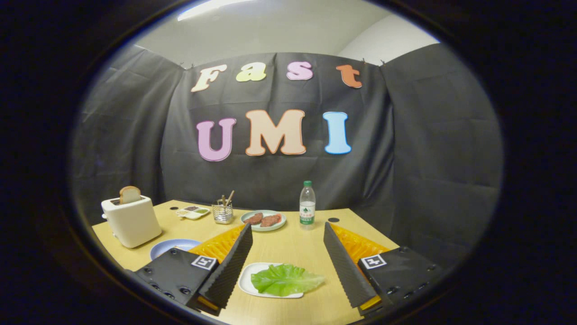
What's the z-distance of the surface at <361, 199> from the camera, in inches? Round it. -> 36
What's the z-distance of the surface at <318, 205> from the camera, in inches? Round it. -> 37
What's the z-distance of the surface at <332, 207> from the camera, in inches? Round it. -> 36
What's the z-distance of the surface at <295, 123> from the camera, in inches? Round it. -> 37
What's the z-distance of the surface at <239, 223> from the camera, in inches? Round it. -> 25
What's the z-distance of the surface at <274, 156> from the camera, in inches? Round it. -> 37
